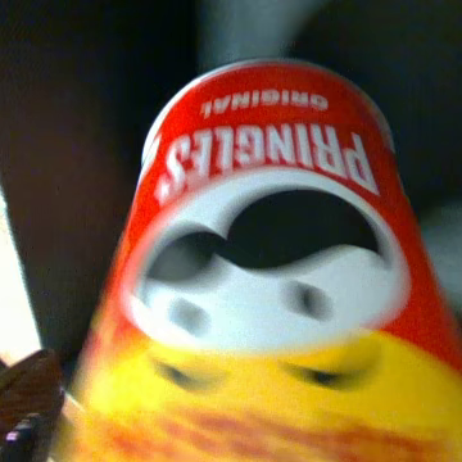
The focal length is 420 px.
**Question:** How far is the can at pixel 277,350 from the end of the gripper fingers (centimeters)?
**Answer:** 4.2

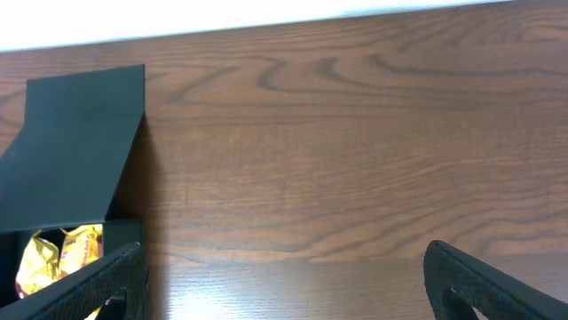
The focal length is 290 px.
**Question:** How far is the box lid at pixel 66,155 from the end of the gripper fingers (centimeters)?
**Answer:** 42.8

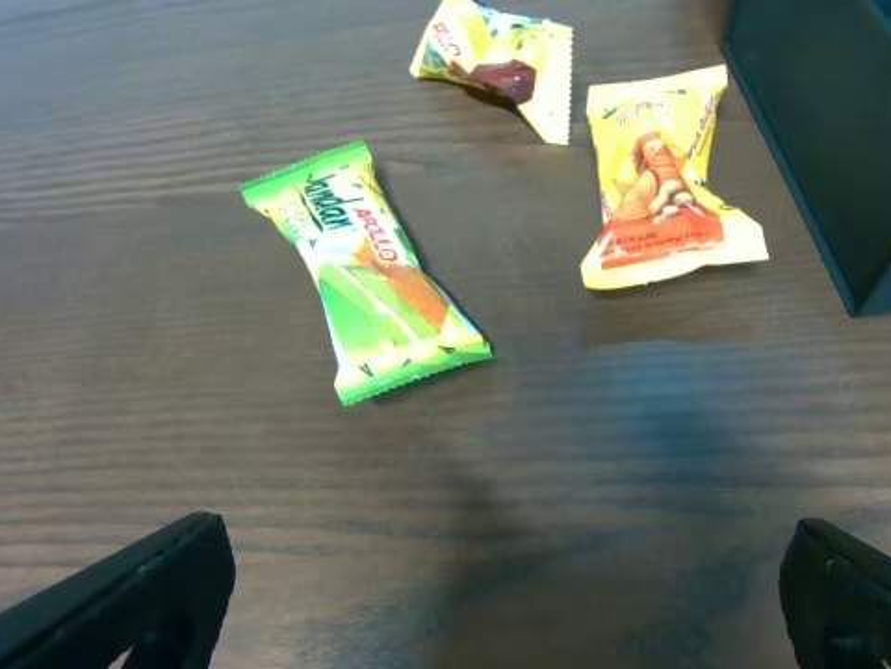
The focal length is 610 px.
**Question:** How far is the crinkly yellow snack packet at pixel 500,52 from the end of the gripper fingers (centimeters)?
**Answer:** 25.8

